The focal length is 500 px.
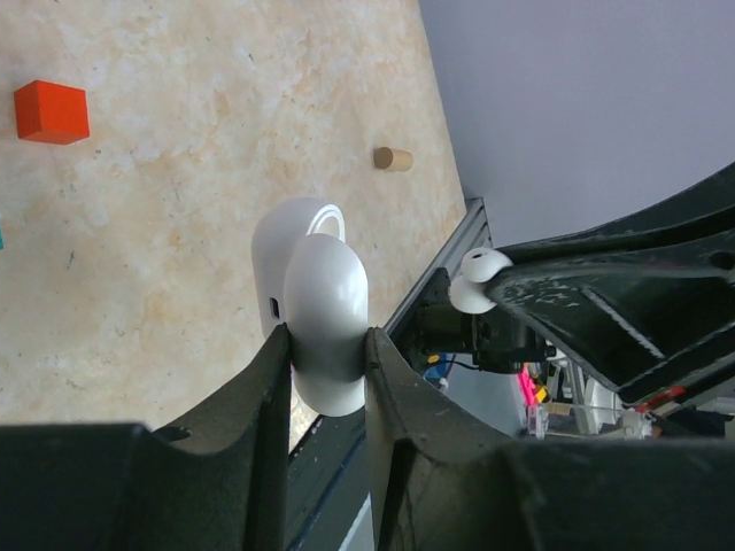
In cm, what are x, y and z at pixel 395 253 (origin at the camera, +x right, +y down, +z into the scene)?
(3.2, -2.6, 59.2)

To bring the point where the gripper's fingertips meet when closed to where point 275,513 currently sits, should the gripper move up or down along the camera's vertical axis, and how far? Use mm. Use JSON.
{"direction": "down", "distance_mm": 25}

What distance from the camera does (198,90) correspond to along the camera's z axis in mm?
346

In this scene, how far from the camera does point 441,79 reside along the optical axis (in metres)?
0.753

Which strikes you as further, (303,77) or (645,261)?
(303,77)

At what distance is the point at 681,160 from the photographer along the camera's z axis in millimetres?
680

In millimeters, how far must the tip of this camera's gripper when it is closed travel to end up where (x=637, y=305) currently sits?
129

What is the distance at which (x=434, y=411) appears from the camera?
86mm

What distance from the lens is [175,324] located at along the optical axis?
0.322m

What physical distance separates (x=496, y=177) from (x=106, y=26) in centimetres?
62.9

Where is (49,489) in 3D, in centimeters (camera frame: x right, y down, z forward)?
(-2.0, 1.3, 2.9)

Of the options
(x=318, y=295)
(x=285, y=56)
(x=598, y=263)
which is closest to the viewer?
(x=318, y=295)

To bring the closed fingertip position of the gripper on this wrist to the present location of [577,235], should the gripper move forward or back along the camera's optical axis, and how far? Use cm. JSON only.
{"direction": "forward", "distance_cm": 4.7}

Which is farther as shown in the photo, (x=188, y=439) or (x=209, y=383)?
(x=209, y=383)

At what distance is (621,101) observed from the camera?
0.673 metres

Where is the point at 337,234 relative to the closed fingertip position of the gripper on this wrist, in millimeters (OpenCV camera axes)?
(2, -32, 3)

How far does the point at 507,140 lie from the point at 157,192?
1.929 feet

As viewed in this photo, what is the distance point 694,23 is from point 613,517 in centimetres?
74.2

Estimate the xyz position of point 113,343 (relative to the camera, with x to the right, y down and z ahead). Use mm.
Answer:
(-152, 41, 284)

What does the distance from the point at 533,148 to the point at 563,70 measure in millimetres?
114

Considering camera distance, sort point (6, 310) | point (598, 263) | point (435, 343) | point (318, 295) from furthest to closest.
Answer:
1. point (435, 343)
2. point (6, 310)
3. point (598, 263)
4. point (318, 295)

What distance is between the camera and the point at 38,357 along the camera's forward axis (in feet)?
0.812

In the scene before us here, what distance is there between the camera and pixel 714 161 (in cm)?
66.6

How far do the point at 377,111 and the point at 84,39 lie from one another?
34.2cm

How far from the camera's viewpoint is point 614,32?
0.636 metres

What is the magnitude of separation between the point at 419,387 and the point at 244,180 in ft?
1.042

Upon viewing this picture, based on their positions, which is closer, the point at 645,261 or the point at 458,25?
the point at 645,261
